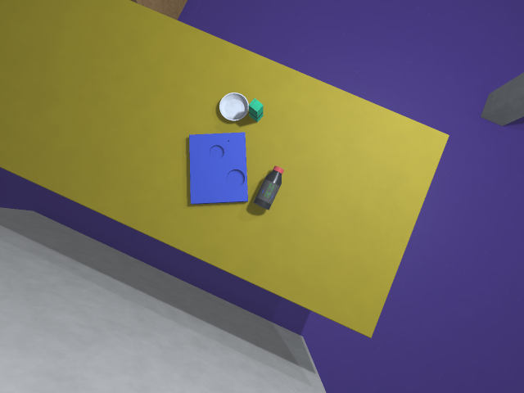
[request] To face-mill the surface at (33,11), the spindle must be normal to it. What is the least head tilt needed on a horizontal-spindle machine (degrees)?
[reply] About 90°.
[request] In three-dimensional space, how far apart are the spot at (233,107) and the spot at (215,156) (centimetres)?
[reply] About 16.1 centimetres.
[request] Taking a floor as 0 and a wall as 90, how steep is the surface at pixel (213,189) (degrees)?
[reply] About 0°.
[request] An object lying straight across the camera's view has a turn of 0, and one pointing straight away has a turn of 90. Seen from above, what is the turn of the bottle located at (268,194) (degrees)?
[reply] About 65°.
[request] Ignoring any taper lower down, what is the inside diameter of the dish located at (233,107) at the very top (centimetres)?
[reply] About 8.1 centimetres.
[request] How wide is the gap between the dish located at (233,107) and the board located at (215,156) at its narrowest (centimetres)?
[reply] About 3.6 centimetres.
